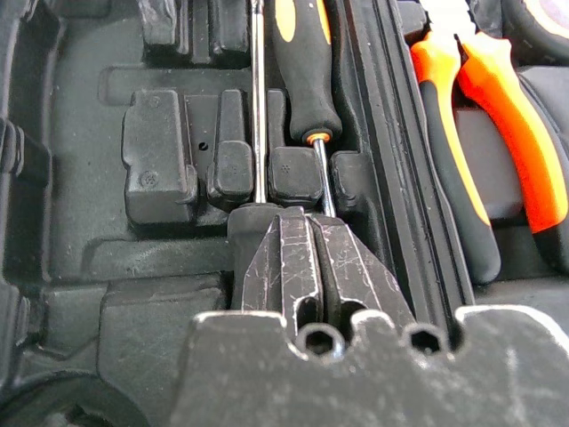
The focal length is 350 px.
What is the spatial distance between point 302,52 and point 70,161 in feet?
0.312

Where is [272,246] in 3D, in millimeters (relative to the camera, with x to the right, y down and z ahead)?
(-2, 8, 79)

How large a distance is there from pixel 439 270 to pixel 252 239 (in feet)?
0.196

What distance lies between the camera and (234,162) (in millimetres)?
118

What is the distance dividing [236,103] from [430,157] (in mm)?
72

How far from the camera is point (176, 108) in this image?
12.3 cm

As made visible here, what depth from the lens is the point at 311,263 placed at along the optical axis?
0.071 metres

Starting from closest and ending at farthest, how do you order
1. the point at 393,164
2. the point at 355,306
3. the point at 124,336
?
the point at 355,306
the point at 124,336
the point at 393,164

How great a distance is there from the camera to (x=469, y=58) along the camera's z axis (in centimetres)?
14.6

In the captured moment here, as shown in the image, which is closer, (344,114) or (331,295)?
(331,295)

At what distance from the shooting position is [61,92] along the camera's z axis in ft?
0.438

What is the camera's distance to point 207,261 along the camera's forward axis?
0.391ft

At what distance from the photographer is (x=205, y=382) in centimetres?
4.4

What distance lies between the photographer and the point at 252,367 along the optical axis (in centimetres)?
4.5

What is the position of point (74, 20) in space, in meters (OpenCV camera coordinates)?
(-0.086, -0.079, 0.145)

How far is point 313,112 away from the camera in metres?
0.129

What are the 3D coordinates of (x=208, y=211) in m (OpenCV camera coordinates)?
(-0.025, 0.000, 0.119)

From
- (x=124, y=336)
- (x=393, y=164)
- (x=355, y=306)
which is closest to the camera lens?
(x=355, y=306)

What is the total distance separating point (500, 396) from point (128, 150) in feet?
0.375

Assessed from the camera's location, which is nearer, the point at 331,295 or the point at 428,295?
the point at 331,295

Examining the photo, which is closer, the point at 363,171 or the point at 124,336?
the point at 124,336

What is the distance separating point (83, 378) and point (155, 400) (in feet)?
0.078
